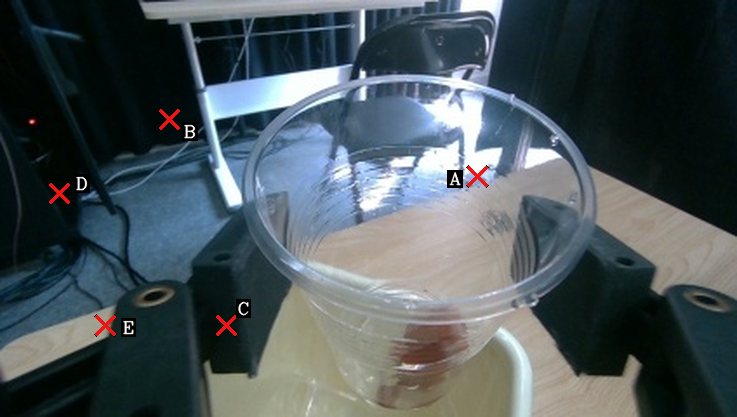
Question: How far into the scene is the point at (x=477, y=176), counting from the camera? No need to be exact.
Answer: 14 centimetres.

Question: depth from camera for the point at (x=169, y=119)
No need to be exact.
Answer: 184 centimetres.

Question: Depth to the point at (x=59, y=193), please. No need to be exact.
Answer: 131 centimetres.

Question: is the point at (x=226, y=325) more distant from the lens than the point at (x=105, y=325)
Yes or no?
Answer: No.

